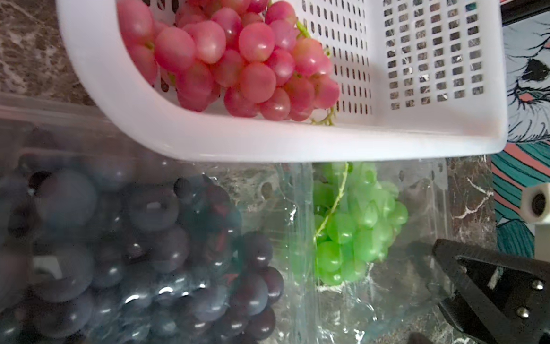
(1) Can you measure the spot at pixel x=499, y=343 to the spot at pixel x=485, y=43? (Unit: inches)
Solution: 9.1 inches
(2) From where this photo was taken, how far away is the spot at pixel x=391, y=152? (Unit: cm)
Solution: 16.9 centimetres
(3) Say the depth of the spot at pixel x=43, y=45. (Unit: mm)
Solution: 154 millimetres
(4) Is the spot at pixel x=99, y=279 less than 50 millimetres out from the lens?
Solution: No
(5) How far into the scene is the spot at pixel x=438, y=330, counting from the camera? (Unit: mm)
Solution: 426 millimetres
